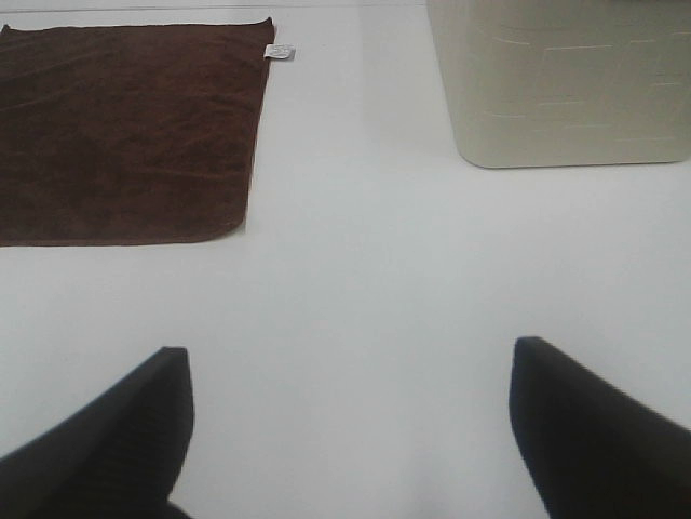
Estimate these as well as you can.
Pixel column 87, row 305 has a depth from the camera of 40 centimetres.
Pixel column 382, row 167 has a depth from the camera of 49 centimetres.
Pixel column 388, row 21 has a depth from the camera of 63 centimetres.
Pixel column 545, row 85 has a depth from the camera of 41 centimetres.
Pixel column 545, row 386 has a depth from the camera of 10 centimetres.
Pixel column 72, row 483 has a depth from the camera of 7 centimetres.
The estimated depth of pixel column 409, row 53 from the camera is 59 centimetres.
